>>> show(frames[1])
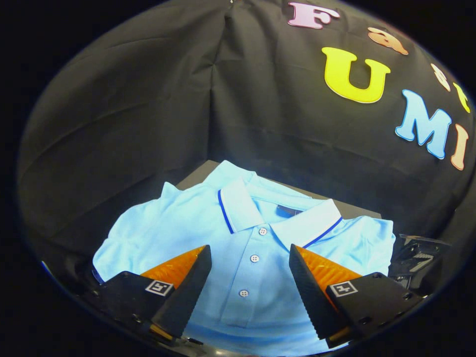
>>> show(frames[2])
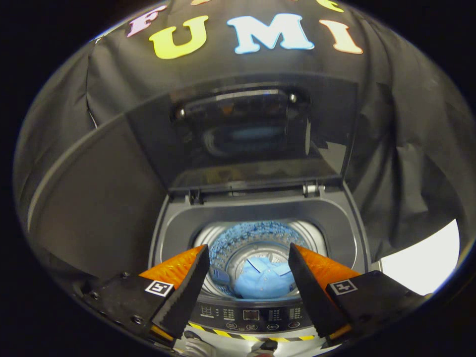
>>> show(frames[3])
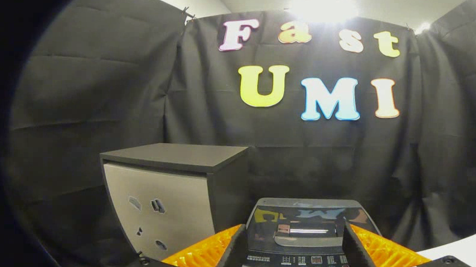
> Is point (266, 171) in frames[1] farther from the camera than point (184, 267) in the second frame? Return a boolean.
True
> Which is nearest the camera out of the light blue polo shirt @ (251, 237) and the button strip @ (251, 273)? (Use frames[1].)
button strip
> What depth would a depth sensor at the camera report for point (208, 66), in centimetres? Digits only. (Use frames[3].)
125.5
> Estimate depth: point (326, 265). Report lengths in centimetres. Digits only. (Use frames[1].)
9.0
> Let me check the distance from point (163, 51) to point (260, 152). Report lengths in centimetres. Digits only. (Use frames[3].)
103.5
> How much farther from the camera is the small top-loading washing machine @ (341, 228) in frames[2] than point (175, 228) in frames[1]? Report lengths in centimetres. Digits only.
3.8
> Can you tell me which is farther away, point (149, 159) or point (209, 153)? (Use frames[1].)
point (209, 153)
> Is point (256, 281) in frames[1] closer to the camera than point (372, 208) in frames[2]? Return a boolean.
True
